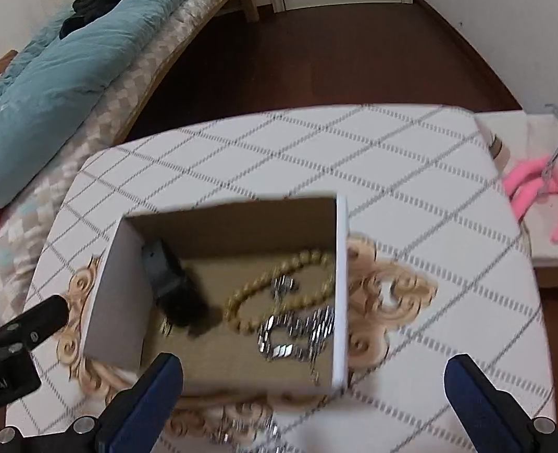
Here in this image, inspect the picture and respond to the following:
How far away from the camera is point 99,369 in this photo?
24.6 centimetres

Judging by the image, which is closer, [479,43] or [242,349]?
[242,349]

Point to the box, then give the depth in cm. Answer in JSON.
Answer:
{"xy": [232, 297], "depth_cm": 24.7}

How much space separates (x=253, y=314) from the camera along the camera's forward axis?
0.24 metres

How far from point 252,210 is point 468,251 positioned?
0.18m

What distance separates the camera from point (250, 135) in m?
0.37

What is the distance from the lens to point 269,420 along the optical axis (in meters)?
0.20

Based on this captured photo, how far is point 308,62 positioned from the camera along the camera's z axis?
4.311 ft

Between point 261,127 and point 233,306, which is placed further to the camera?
point 261,127

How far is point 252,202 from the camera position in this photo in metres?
0.22

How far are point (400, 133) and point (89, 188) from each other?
0.41m

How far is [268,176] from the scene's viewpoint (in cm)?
32.5

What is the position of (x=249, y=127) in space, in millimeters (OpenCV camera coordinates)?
(-37, -121, 379)

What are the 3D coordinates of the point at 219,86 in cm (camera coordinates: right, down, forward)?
(-27.6, -63.3, 134.0)

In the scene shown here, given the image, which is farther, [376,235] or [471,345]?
[376,235]

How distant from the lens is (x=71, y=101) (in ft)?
1.48

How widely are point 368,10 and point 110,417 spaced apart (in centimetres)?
222.4

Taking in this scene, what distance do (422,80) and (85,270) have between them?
50.53 inches
